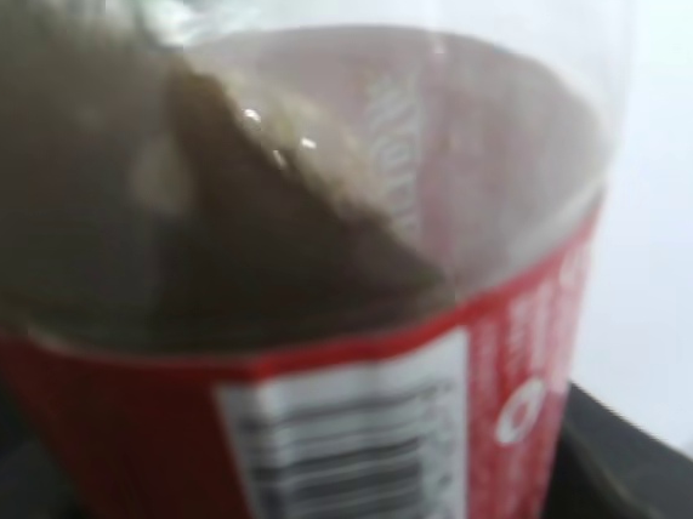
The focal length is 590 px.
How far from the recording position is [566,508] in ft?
0.24

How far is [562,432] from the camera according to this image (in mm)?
80

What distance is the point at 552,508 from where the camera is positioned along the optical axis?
78mm

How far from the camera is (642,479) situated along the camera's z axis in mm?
69

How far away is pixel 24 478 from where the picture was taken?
0.07m

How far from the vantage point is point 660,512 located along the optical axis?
6.1cm
